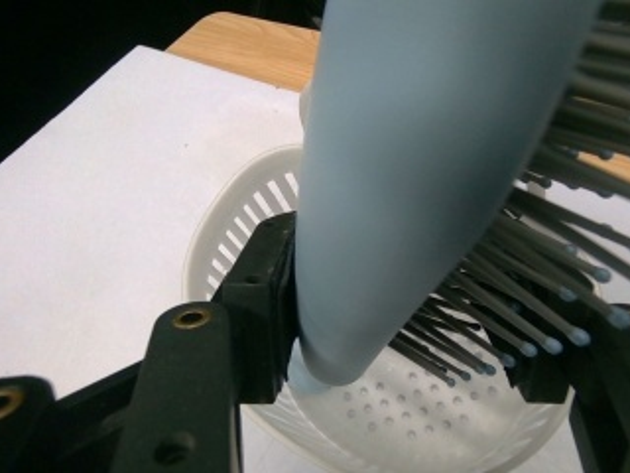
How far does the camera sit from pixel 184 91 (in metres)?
0.393

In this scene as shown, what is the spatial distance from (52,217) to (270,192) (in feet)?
0.788

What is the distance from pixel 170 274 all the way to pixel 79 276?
7.0 cm

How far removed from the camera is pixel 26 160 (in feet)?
1.310

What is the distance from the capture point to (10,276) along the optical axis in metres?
0.323

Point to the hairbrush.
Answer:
(410, 178)

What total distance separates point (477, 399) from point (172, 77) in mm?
376

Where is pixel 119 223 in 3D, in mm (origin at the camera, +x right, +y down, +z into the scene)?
(-141, -9, 323)

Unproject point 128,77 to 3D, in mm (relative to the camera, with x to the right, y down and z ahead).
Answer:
(-179, -154, 431)

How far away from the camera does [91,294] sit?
29.3 centimetres

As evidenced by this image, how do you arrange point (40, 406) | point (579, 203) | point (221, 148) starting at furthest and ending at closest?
point (221, 148) → point (579, 203) → point (40, 406)

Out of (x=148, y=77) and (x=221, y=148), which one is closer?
(x=221, y=148)

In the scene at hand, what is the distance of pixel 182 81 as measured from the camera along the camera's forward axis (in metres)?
0.403

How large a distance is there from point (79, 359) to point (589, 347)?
279 millimetres

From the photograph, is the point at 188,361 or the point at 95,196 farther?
the point at 95,196

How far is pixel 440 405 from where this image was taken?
194mm

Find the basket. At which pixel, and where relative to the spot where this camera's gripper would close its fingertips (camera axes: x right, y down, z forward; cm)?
[233,223], offset (-5.3, -1.2, 7.2)

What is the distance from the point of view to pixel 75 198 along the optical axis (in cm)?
35.2

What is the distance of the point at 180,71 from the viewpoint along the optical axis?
1.352 ft
